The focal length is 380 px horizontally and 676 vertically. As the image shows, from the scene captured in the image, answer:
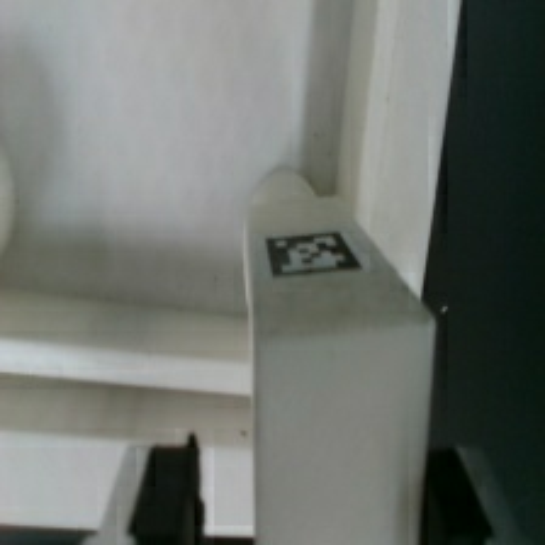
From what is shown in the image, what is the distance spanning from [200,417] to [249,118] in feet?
0.21

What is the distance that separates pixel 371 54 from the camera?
12.2 cm

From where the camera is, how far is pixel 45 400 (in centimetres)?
12.9

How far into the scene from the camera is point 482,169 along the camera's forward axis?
0.16m

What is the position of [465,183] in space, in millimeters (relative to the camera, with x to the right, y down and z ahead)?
(79, -20, 162)

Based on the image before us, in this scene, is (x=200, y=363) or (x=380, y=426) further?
(x=200, y=363)

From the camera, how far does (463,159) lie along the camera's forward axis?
0.525 feet

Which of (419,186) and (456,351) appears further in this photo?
(456,351)

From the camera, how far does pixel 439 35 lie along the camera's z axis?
12.0 centimetres

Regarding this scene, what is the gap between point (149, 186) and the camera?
0.14 meters

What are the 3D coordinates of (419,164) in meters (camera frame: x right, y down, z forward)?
(0.047, -0.019, 0.125)

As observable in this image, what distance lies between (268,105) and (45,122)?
0.263 ft

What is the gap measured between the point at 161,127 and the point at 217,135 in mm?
20

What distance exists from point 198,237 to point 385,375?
9.7 cm

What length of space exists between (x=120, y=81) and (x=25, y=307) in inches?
2.25

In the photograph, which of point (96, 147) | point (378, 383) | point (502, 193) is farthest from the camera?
point (502, 193)

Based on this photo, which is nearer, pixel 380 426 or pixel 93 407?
pixel 380 426

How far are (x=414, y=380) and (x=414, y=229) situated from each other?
64mm

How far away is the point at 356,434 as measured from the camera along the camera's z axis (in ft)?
0.22

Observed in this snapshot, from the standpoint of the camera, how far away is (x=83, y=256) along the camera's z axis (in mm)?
145

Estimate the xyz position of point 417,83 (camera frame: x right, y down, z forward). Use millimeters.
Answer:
(44, -33, 121)

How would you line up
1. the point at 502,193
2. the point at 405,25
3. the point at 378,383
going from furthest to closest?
the point at 502,193, the point at 405,25, the point at 378,383

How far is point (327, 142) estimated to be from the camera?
0.15m
